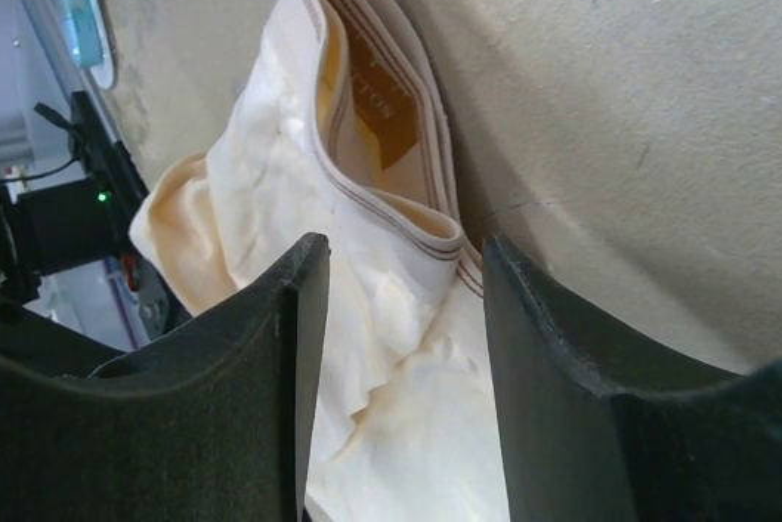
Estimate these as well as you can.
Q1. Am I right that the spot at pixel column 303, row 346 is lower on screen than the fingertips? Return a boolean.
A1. True

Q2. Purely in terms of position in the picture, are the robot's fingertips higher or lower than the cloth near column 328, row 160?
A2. Lower

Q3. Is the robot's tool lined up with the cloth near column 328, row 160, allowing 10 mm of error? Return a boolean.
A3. False

